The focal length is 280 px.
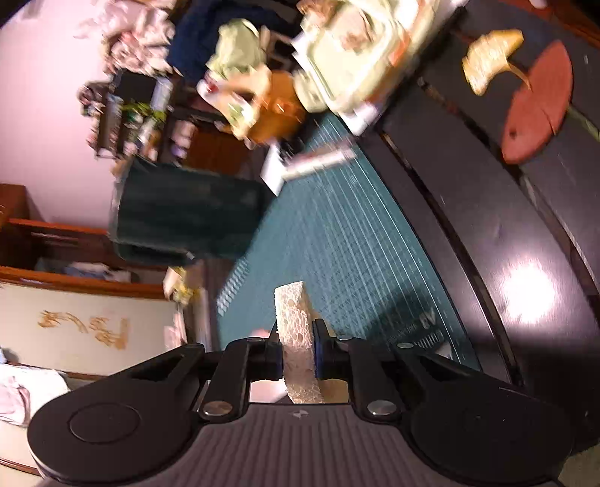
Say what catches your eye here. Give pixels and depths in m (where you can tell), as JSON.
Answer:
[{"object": "sponge", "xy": [296, 337], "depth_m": 0.107}, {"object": "dark table", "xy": [488, 225], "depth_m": 0.136}, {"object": "red leaf-shaped dish", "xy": [536, 101]}]

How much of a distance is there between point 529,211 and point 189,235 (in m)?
0.41

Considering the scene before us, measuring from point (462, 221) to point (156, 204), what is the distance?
0.38 metres

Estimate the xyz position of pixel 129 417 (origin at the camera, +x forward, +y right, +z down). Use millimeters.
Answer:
(45, -37, 34)

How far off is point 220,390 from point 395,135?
218 millimetres

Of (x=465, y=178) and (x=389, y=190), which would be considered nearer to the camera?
(x=465, y=178)

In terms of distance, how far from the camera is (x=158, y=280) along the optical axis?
276.9 centimetres

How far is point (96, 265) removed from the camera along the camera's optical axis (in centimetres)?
250.4

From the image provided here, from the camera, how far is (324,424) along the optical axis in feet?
0.17

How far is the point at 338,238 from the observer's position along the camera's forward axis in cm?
25.5

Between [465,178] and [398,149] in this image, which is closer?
[465,178]

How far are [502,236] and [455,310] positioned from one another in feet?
0.17

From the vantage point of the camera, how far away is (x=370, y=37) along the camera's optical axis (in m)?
0.18

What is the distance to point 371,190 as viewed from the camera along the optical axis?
22.4 cm

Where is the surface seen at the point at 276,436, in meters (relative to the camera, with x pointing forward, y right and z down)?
(0.048, -0.005, 0.035)

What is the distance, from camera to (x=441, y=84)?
6.37 inches

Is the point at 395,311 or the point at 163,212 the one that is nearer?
the point at 395,311

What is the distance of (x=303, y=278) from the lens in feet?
0.99
